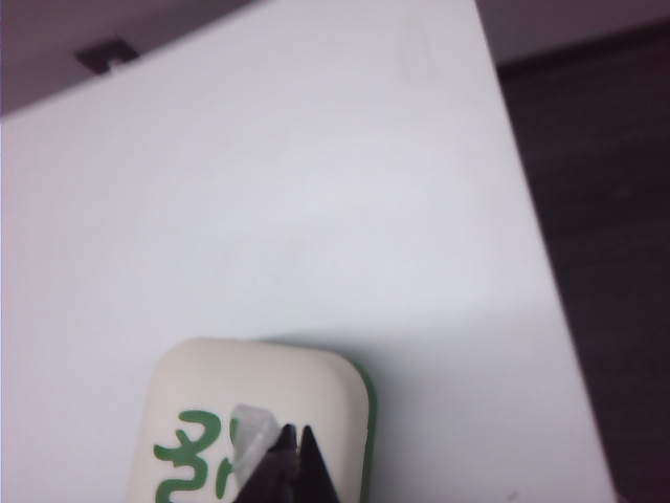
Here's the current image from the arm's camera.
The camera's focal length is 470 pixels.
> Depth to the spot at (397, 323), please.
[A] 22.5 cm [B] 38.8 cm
A
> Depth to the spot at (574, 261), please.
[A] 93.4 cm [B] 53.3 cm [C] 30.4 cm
A
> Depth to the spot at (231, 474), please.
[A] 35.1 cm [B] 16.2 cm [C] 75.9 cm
B
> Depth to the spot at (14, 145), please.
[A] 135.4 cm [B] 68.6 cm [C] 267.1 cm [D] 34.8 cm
D
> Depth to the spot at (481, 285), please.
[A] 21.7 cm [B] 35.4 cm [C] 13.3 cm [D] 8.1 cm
A
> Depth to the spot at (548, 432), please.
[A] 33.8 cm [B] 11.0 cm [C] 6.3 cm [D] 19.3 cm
D
